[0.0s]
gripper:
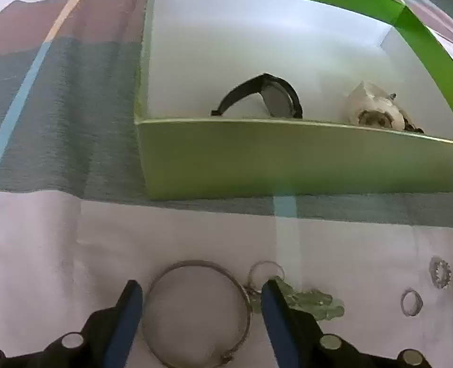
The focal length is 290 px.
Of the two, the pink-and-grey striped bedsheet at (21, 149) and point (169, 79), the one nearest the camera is the pink-and-grey striped bedsheet at (21, 149).
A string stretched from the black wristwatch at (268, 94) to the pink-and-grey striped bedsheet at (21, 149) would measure 18cm.
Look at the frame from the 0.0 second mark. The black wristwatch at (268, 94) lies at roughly 19cm from the camera.
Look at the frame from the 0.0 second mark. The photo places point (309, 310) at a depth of 15cm.
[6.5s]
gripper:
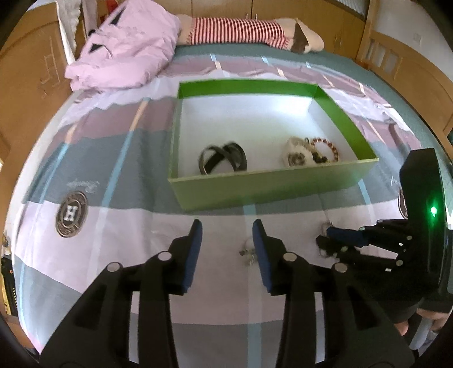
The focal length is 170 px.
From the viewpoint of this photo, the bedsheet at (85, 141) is 28cm away.
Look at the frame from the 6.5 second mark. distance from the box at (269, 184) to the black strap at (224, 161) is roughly 9cm
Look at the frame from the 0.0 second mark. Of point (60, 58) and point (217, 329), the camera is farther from point (60, 58).
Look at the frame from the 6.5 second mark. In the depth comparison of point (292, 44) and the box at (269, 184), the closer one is the box at (269, 184).
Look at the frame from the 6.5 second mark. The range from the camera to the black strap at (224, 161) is 25cm.
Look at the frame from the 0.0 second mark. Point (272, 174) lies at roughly 15cm from the camera.
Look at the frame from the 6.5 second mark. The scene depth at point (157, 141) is 28cm.
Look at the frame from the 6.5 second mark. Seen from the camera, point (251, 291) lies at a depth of 16cm.
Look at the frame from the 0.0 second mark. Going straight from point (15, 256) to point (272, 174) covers 16cm.
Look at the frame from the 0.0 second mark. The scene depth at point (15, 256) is 13cm.
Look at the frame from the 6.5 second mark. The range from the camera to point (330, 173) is 18cm.
